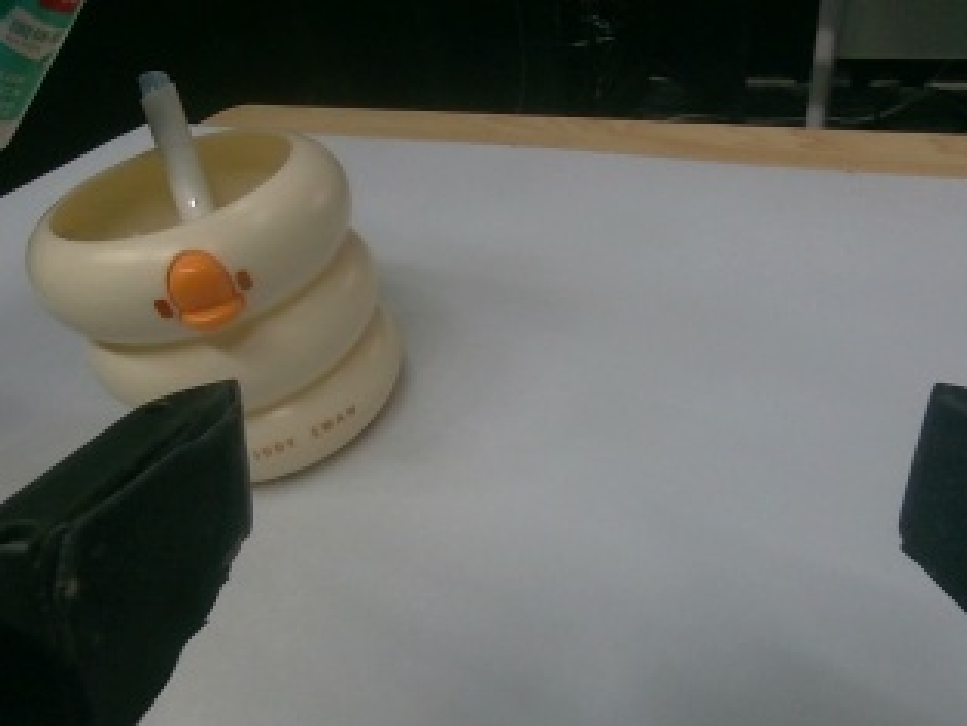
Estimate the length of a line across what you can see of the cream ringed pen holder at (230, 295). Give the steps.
Physical size ≈ 9.1 cm
Edge pixels: (92, 354), (367, 263)
Apparent size = √((367 − 92)² + (354 − 263)²) = 290 px
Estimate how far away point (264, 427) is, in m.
0.221
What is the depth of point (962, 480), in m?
0.075
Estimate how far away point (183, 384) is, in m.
0.204
